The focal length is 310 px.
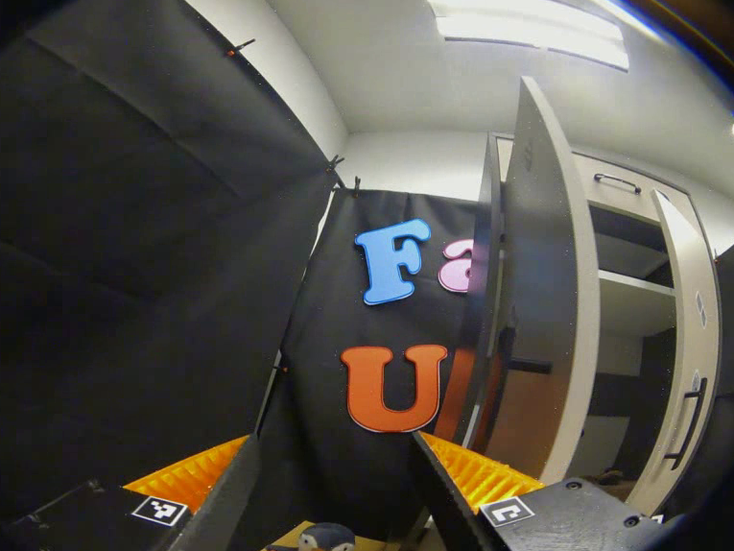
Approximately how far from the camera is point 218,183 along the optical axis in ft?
2.13

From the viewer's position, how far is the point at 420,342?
92.5cm

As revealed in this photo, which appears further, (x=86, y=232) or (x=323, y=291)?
(x=323, y=291)

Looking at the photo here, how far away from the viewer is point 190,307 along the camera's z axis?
1.946 feet

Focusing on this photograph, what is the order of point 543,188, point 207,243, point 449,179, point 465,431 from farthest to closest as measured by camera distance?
point 449,179 → point 207,243 → point 465,431 → point 543,188

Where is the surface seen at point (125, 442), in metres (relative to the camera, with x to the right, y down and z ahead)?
(-0.488, 0.375, 0.387)

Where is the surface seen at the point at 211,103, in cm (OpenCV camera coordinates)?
(-34.9, -48.1, 55.3)

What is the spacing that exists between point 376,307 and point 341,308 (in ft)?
0.39

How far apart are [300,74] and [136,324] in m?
1.95

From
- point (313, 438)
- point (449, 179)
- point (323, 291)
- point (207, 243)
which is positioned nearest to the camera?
point (207, 243)

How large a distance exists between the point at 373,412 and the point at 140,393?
2.094ft

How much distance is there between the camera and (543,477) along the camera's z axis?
9.6cm

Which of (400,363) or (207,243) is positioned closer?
(207,243)

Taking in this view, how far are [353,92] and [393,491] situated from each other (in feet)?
8.40

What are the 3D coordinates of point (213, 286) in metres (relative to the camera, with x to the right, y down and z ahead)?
(-0.359, 0.024, 0.655)

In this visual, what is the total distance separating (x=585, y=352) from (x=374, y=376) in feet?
2.71

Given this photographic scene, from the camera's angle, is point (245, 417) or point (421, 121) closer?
point (245, 417)

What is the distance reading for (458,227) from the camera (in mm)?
1087

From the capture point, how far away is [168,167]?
0.50 m

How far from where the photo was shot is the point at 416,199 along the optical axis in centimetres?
122.2

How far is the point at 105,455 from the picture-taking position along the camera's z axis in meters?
0.33

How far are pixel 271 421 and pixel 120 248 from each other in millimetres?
731

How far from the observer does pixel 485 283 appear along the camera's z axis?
16.03 inches
